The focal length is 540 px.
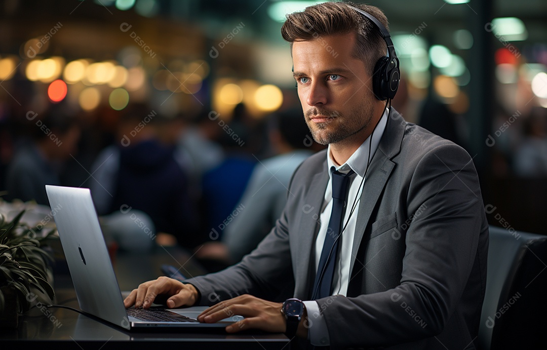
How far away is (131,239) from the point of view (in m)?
2.56

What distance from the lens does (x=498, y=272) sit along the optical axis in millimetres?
1310

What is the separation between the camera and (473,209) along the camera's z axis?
3.92 ft

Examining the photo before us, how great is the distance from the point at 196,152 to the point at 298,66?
5079 mm

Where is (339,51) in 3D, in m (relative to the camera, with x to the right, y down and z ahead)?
(0.17, -0.31, 1.38)

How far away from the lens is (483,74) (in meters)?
3.79

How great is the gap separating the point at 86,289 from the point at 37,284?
101 mm

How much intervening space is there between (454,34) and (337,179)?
5.40 m

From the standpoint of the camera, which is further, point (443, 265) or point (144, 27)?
point (144, 27)

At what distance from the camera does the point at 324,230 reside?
4.76 feet

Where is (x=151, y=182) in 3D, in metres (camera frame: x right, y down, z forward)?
(-0.80, 0.05, 3.55)

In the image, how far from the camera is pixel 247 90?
8.29 meters

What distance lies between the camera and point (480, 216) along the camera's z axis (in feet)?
4.02

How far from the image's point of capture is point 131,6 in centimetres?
720

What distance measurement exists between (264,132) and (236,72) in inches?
51.6

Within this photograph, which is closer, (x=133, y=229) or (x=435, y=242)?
(x=435, y=242)

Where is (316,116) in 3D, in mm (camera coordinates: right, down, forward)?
(112, -152, 1399)

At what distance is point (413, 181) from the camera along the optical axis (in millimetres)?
1231

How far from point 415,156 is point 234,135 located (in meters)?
2.24

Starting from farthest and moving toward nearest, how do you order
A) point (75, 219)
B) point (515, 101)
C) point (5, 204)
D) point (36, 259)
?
point (515, 101)
point (5, 204)
point (36, 259)
point (75, 219)

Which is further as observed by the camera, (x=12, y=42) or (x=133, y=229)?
(x=12, y=42)

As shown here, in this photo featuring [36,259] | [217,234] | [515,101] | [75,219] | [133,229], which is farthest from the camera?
[515,101]

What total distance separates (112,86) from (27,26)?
4.36 ft
